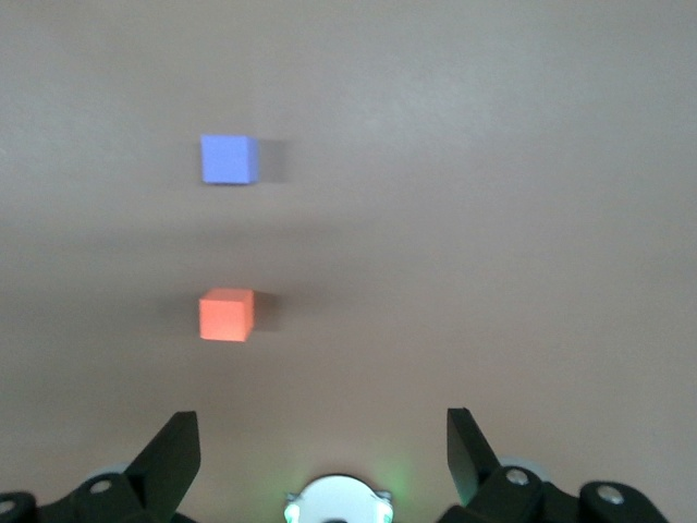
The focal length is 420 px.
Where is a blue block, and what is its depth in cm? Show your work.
Pixel: (231, 157)
Edge pixels: (203, 159), (257, 159)
Apparent size = 257 - 203 = 54 px
True size ~ 7.1 cm
Depth = focal length * true size / apparent size = 420 * 7.1 / 54 = 55.2 cm
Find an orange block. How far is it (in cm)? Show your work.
Pixel: (225, 309)
Edge pixels: (226, 289), (226, 340)
Apparent size = 340 - 289 = 51 px
True size ~ 7.9 cm
Depth = focal length * true size / apparent size = 420 * 7.9 / 51 = 65.1 cm
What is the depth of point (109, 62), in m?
0.58
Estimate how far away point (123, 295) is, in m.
0.67
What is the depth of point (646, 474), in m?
0.73
